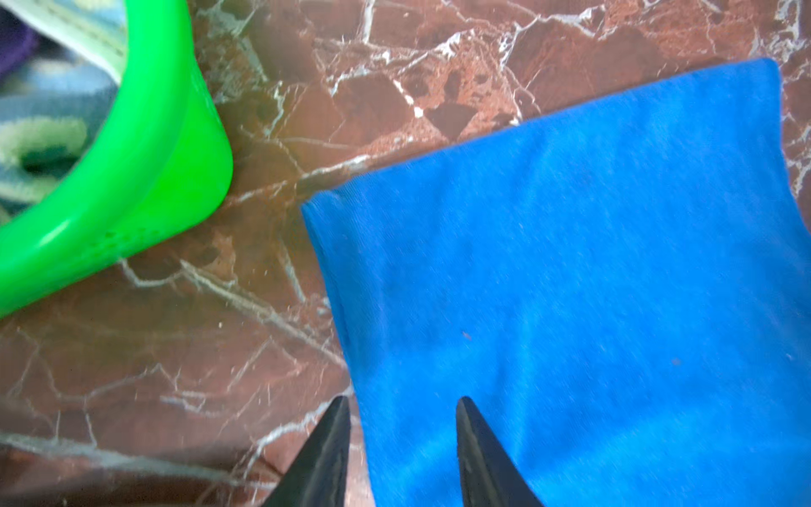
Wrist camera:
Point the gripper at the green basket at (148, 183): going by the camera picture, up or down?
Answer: Up.
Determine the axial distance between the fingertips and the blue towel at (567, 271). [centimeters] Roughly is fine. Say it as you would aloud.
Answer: Eight centimetres.
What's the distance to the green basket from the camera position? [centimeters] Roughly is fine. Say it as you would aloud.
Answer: Eight centimetres.
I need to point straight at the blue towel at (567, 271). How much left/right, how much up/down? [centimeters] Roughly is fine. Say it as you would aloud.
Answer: Right by ten centimetres; up by zero centimetres.
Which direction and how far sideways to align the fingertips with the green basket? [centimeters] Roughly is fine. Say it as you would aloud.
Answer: Left by seven centimetres.
